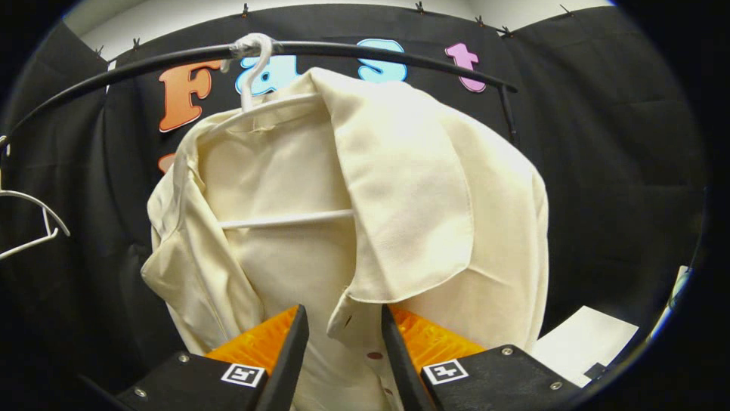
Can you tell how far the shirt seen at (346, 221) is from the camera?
6 in.
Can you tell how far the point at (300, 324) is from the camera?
5 in.
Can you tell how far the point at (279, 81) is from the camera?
27 in.
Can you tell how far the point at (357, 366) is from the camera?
8 in.
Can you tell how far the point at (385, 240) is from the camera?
4 in.
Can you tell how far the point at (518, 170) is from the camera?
4 in.
